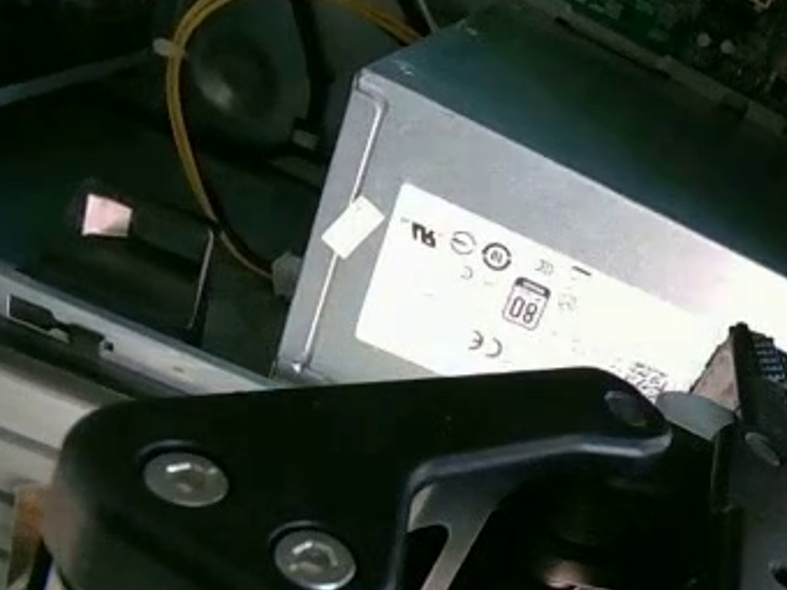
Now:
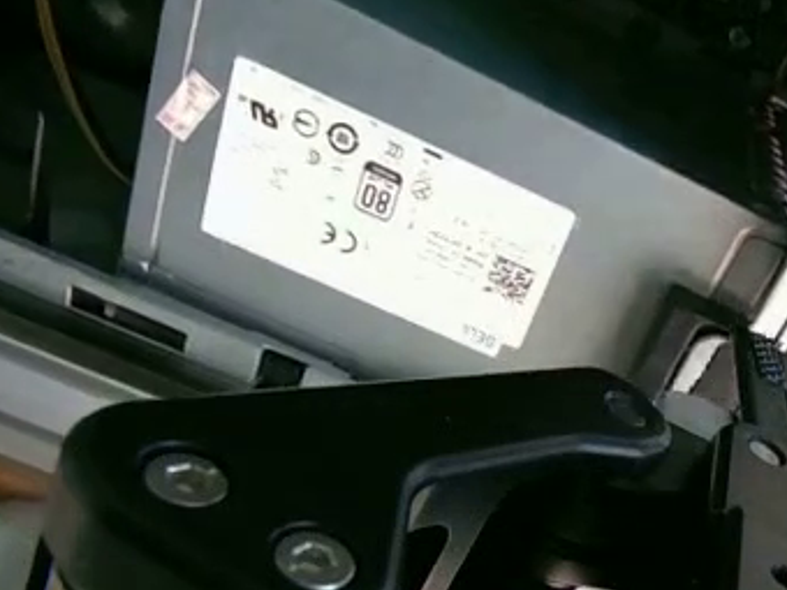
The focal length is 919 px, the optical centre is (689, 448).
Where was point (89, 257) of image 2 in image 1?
[244, 360]
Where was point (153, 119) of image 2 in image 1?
[319, 238]
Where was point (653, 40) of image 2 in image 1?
[741, 120]
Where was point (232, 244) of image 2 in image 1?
[383, 349]
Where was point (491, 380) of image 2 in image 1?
on the gripper
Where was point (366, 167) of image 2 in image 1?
[517, 282]
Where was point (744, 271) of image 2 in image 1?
out of view
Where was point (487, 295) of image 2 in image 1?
hidden
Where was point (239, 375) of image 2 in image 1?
hidden
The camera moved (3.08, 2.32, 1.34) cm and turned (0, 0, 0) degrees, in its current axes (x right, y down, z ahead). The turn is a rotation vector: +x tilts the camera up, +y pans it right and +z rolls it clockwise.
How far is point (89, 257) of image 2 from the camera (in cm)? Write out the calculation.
In image 1: (244, 360)
Lens distortion: too large to triangulate
Depth by eye ~ 21.3 cm
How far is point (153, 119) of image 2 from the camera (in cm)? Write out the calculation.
In image 1: (319, 238)
Lens distortion: small
With the camera's turn undone = (319, 238) rotated by (0, 0, 0) degrees = (319, 238)
Parallax in x = 319 - 153 = 166 px
Pixels from centre = 319 - 689 = -370 px
Depth = (focal length * move right - pixels from centre * move ahead) / parallax = (919 * 3.08 - (-370) * 1.34) / 166 = (2830.52 - (-495.8)) / 166 = 3326.32 / 166 = 20.0 cm
